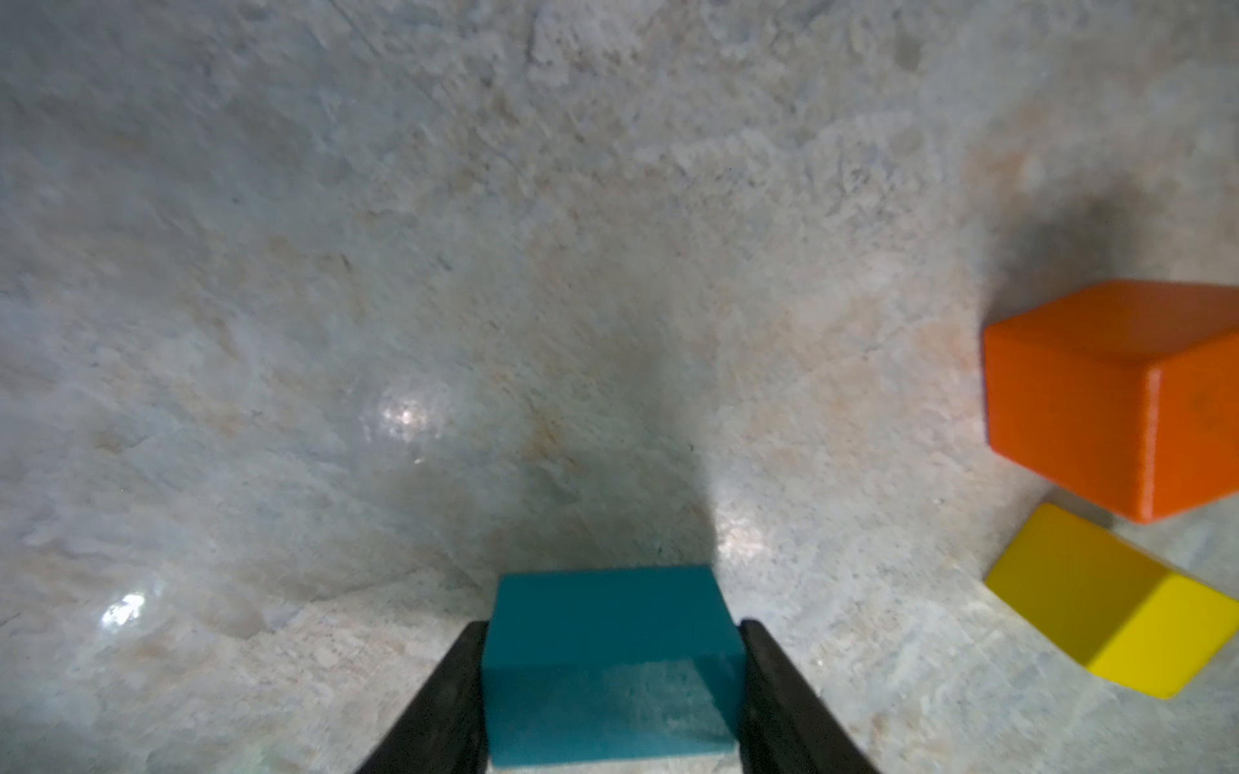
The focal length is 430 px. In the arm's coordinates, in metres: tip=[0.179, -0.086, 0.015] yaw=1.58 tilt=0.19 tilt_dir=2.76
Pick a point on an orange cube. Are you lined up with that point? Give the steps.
Orange cube: pixel (1112, 372)
Going straight down, the gripper lands at: (611, 640)
Gap right in the image ≈ 0.081 m
Gap up in the image ≈ 0.058 m
Image right, in the arm's axes = (cos(yaw), sin(yaw)) = (cos(1.58), sin(1.58)) = (-0.009, 1.000)
Image up, in the arm's axes = (-sin(yaw), cos(yaw)) = (-1.000, -0.009)
Move = gap right × image right + gap up × image up = 0.081 × (-0.009, 1.000) + 0.058 × (-1.000, -0.009) = (-0.059, 0.080) m
Goal = tip + move = (0.179, -0.086) + (-0.059, 0.080) = (0.120, -0.006) m
Length of the move = √((-0.059)² + 0.080²) = 0.099 m
Lined up (within 0.02 m)? 0.099 ≥ 0.02, so no
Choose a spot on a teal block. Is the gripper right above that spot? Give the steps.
Teal block: pixel (613, 659)
Going straight down, the gripper lands at: (611, 640)
Gap right in the image ≈ -0.001 m
Gap up in the image ≈ 0.011 m, ignoring height (the point only appears below the landing spot because of the viewpoint)
Image right, in the arm's axes = (cos(yaw), sin(yaw)) = (cos(1.58), sin(1.58)) = (-0.009, 1.000)
Image up, in the arm's axes = (-sin(yaw), cos(yaw)) = (-1.000, -0.009)
Move = gap right × image right + gap up × image up = -0.001 × (-0.009, 1.000) + 0.011 × (-1.000, -0.009) = (-0.011, -0.001) m
Goal = tip + move = (0.179, -0.086) + (-0.011, -0.001) = (0.168, -0.087) m
Length of the move = √((-0.011)² + (-0.001)²) = 0.011 m
Lined up (within 0.02 m)? 0.011 < 0.02, so yes
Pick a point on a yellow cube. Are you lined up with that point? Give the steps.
Yellow cube: pixel (1065, 555)
Going straight down, the gripper lands at: (611, 640)
Gap right in the image ≈ 0.102 m
Gap up in the image ≈ 0.014 m
Image right, in the arm's axes = (cos(yaw), sin(yaw)) = (cos(1.58), sin(1.58)) = (-0.009, 1.000)
Image up, in the arm's axes = (-sin(yaw), cos(yaw)) = (-1.000, -0.009)
Move = gap right × image right + gap up × image up = 0.102 × (-0.009, 1.000) + 0.014 × (-1.000, -0.009) = (-0.015, 0.102) m
Goal = tip + move = (0.179, -0.086) + (-0.015, 0.102) = (0.164, 0.016) m
Length of the move = √((-0.015)² + 0.102²) = 0.103 m
Lined up (within 0.02 m)? 0.103 ≥ 0.02, so no
